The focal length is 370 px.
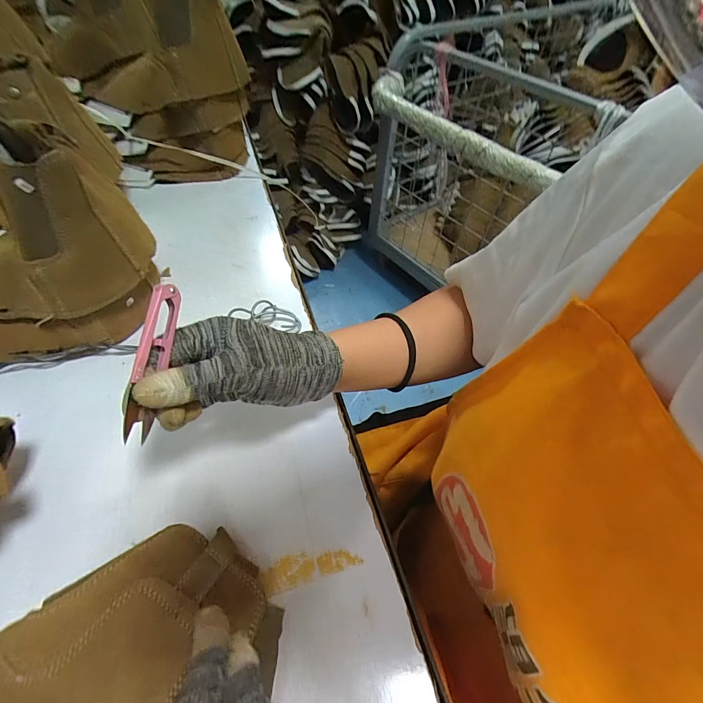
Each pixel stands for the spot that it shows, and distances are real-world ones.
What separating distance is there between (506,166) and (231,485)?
866mm

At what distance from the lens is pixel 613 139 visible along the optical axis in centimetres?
20.1

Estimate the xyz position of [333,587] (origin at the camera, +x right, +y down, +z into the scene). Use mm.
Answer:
(-13, 167, 259)

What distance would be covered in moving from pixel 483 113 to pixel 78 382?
188.3 cm

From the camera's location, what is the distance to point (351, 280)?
65.27 inches

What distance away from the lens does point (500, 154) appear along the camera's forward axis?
2.688 ft

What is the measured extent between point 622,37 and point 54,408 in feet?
6.842

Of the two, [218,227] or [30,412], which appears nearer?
[30,412]

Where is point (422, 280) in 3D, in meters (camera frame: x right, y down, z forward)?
(0.294, -0.294, 1.525)

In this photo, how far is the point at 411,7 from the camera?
4.485ft

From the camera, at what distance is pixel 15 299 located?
1.127ft

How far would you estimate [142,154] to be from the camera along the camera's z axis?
56.5 centimetres

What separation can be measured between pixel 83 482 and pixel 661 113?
1.475 ft

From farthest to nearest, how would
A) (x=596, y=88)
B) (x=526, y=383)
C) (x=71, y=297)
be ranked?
(x=596, y=88), (x=71, y=297), (x=526, y=383)

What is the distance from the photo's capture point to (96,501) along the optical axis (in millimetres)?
287

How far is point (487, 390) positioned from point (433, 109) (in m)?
1.496

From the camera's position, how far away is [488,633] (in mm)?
306

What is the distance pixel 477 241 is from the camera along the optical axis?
1.304 metres

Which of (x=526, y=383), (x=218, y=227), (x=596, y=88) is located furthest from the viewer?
(x=596, y=88)

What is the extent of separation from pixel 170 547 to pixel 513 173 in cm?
91.6

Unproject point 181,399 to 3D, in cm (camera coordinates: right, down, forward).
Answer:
(-10.7, 3.0, 23.2)

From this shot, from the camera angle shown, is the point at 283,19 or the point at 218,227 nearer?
the point at 218,227

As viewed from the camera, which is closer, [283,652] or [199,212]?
[283,652]
